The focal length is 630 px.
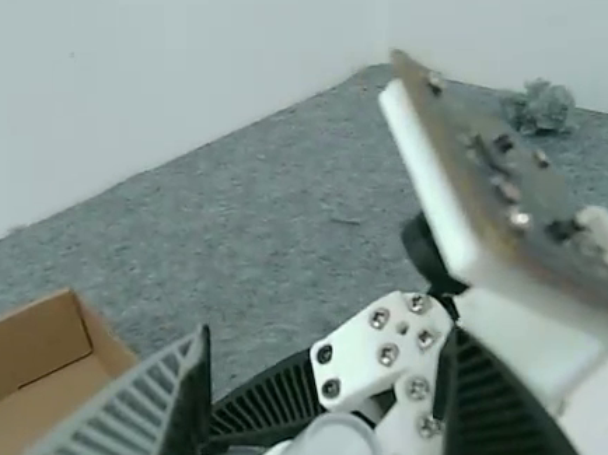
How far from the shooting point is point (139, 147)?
692 millimetres

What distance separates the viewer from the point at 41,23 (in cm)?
56.6

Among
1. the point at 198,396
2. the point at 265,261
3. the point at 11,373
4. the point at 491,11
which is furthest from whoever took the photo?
the point at 491,11

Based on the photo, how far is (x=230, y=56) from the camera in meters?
0.732

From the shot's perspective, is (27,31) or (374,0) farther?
(374,0)

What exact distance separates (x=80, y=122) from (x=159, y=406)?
582 millimetres

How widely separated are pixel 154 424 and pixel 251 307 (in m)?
0.414

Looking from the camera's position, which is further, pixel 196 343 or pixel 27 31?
pixel 27 31

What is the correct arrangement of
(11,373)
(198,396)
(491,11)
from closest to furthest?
(198,396) < (11,373) < (491,11)

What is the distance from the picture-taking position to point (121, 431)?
9.5 centimetres

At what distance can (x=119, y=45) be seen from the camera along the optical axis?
629 mm

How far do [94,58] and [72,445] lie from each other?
58.5cm

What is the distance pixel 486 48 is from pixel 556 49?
9.1cm

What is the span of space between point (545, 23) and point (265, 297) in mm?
496

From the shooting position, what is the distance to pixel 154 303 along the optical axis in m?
0.516

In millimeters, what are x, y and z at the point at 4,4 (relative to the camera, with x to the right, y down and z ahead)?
(-258, -192, 539)

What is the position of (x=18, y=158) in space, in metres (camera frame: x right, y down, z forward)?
(-0.275, -0.066, 0.602)

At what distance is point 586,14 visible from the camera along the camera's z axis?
0.726 meters

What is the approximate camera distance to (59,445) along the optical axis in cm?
9.1

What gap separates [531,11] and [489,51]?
7.6cm

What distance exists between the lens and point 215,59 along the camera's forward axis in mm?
720

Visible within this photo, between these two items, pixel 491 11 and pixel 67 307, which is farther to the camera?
pixel 491 11

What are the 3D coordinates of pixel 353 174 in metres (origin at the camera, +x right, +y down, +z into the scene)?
(0.051, -0.055, 0.656)
